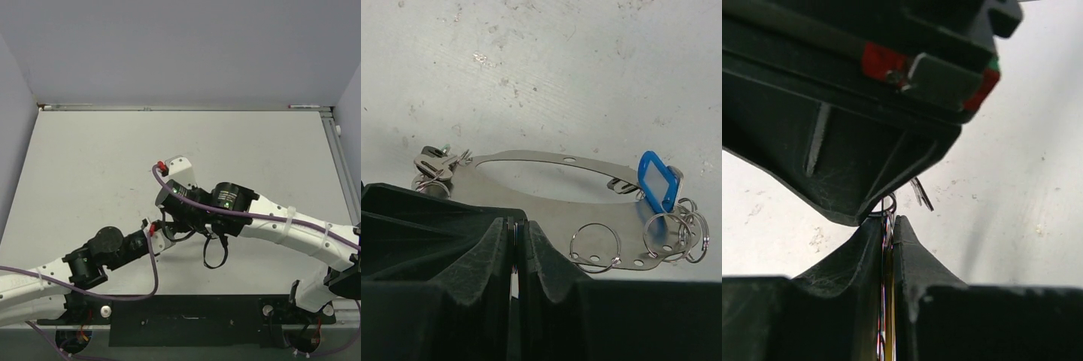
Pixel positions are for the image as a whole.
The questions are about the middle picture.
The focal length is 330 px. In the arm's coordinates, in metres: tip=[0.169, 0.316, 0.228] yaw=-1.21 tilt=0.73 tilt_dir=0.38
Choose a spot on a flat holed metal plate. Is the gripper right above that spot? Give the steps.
Flat holed metal plate: at (631, 221)
Going straight down, the gripper lands at: (515, 214)
Offset right in the picture ≈ 0.066 m
Offset up in the picture ≈ -0.010 m
Picture right, in the arm's axes = (cos(yaw), sin(yaw)) = (cos(-1.21), sin(-1.21)) = (0.353, -0.936)
Picture up, in the arm's axes = (-sin(yaw), cos(yaw)) = (0.936, 0.353)
Move = offset right · picture right + offset up · picture up = 0.066 · (0.353, -0.936) + (-0.010) · (0.936, 0.353) = (0.014, -0.065) m
New position = tip + move = (0.169, 0.316) + (0.014, -0.065) = (0.183, 0.251) m
Length of the move = √(0.014² + (-0.065)²) = 0.066 m
Lined up (within 0.02 m)? 0.066 ≥ 0.02, so no
